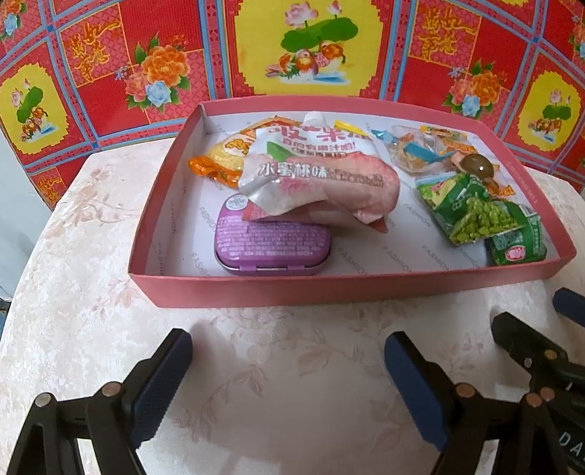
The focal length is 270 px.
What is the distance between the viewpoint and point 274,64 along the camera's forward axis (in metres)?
0.188

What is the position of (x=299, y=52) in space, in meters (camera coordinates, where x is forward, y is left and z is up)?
(0.181, -0.006, 0.149)

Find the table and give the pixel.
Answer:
(91, 311)

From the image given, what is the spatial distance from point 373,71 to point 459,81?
0.089 m

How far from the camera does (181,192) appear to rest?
6.54 inches

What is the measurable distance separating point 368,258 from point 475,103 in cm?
21.7

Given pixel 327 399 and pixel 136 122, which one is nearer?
pixel 327 399

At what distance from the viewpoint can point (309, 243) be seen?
0.128 m

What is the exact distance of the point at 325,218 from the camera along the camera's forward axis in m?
0.119

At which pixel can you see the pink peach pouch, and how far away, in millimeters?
(325, 179), 109 millimeters

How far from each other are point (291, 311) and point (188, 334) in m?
0.049

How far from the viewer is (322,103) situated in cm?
21.4

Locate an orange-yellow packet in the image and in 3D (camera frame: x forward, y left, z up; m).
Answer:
(221, 161), at (0.159, 0.043, 0.047)

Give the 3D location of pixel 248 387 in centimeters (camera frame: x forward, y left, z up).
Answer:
(10.1, 1.9, -6.3)

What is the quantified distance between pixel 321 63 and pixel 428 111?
0.110 m

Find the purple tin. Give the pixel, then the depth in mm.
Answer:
[272, 243], 127 mm

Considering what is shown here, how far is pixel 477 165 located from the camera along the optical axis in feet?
0.512

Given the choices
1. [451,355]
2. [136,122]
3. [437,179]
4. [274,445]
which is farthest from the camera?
[136,122]

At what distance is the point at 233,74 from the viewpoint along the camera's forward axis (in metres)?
0.192

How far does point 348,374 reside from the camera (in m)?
0.106

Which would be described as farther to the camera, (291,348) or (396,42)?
(396,42)
